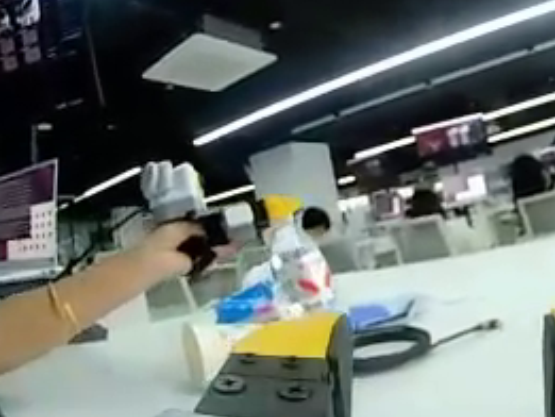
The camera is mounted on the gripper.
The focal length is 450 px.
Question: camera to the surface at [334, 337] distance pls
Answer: 0.11 m

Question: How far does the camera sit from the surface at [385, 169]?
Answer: 4.92 m

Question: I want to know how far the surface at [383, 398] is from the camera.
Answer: 0.34 m

